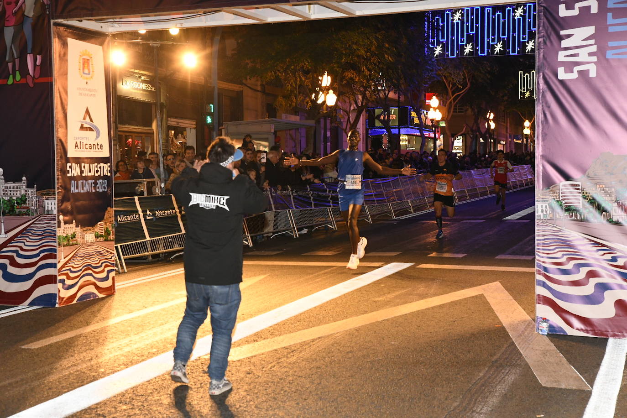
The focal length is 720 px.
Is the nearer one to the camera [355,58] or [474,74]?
[355,58]

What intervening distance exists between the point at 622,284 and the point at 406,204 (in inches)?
647

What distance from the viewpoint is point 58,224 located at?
851 centimetres

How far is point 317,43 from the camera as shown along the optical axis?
23.8 m

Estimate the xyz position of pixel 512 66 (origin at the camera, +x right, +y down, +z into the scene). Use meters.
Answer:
(13.82, -9.89, 49.75)

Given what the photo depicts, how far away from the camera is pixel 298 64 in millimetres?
24781

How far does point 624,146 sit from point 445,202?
30.3ft

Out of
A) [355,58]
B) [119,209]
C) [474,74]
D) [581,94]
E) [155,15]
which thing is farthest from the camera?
[474,74]

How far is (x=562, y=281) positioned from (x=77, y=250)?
18.4 ft

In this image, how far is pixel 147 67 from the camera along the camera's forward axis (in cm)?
2628

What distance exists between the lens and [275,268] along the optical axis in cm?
1110

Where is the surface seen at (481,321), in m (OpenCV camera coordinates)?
(1.70, 1.14, 7.25)

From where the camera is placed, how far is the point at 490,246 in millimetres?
13609

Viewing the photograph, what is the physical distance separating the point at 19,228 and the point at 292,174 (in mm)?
9038

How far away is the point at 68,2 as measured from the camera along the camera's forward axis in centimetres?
820

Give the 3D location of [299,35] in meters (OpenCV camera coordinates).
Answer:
(-0.48, -5.79, 23.92)

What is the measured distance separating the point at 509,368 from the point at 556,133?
7.56 ft

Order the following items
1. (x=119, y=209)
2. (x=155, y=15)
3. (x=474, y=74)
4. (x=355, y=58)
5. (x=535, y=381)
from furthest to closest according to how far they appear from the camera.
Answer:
(x=474, y=74), (x=355, y=58), (x=119, y=209), (x=155, y=15), (x=535, y=381)

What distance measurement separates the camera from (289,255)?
12.9 metres

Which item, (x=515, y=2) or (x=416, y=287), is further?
(x=416, y=287)

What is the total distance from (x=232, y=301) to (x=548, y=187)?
3.29 meters

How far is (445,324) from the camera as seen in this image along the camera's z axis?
7.11 m

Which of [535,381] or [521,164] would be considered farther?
[521,164]
